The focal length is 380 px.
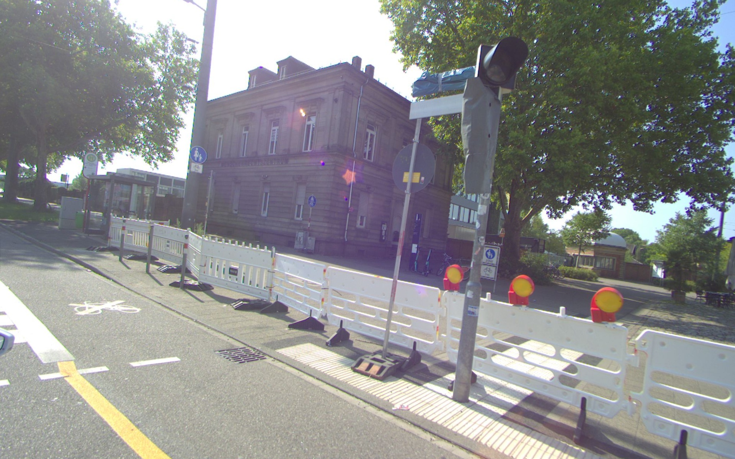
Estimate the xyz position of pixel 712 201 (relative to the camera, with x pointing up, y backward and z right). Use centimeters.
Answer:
(208, -2133, 1938)

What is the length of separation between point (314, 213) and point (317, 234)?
1158 millimetres

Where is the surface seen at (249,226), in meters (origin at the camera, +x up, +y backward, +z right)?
(0.84, -24.98, -7.92)

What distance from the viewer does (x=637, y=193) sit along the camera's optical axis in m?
24.5

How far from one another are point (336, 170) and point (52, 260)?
13.0 m

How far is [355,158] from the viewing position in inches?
817

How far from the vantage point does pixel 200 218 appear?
96.8ft

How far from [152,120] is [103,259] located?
2606 centimetres

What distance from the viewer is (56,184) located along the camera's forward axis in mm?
65395

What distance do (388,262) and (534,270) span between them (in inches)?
347

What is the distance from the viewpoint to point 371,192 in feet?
74.4

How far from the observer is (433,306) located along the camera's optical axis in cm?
466

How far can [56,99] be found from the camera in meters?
20.2

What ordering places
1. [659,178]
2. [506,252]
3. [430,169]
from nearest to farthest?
[430,169]
[659,178]
[506,252]

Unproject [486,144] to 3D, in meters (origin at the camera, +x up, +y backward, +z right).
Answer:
(0.83, -3.44, 1.07)

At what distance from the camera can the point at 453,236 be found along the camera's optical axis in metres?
33.1

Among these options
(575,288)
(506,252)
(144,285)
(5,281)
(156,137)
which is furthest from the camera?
(156,137)

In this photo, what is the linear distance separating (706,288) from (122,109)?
142 feet

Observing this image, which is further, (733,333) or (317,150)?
(317,150)

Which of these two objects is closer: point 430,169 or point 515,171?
point 430,169

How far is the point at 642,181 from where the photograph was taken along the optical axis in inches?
945

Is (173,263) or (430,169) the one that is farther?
(173,263)

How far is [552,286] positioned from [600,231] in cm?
1583
